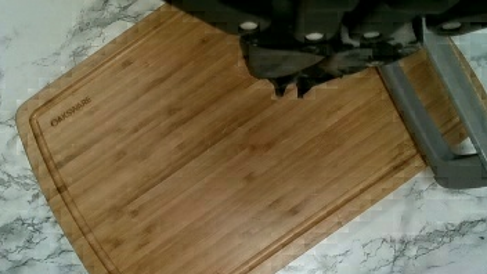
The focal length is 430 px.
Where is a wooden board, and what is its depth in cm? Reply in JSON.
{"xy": [222, 180], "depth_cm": 42.4}
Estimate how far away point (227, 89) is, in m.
0.438
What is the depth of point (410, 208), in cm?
41.7
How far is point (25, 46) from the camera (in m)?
0.478
